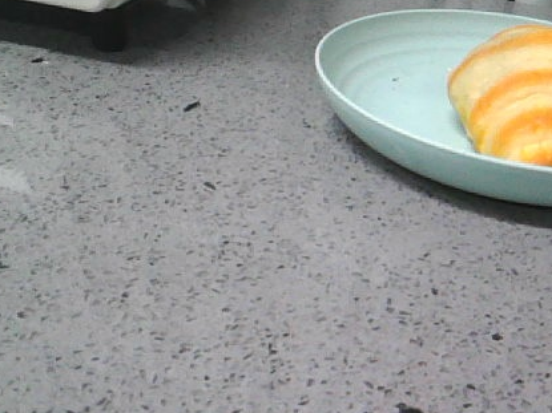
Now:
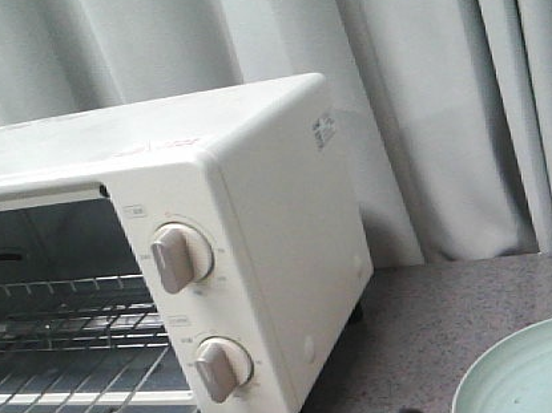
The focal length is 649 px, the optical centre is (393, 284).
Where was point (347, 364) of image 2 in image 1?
[198, 15]
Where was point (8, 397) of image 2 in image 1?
out of view
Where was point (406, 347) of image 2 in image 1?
[275, 19]
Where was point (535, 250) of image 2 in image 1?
out of view
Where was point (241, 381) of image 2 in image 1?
out of view
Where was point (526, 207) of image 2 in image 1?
out of view
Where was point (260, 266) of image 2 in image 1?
out of view
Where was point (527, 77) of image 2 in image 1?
out of view
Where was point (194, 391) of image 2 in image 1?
out of view
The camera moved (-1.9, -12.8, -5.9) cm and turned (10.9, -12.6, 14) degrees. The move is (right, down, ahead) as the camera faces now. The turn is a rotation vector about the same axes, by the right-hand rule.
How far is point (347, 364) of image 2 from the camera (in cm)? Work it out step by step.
In image 1: (198, 15)
Lens distortion: small
Without the rotation = (198, 15) rotated by (-10.9, 12.6, -14) degrees = (312, 191)
Disparity in y = 191 - 364 = -173 px
Pixels from centre = 191 - 284 = -93 px
Depth = (focal length * move down - pixels from centre * move ahead) / disparity = (649 * (-12.8) - (-93) * (-5.9)) / (-173) = (-8307.2 - 548.7) / (-173) = -8855.9 / (-173) = 51.2 cm
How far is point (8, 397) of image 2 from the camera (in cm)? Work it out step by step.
In image 1: out of view, so can't triangulate
Estimated depth ~ 49.2 cm
